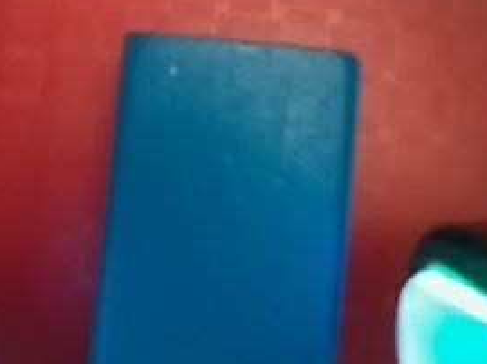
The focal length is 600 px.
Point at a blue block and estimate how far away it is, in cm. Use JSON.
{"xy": [224, 253], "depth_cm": 7.3}
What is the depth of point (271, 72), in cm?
7.3
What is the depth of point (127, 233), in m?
0.073
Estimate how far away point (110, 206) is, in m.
0.074
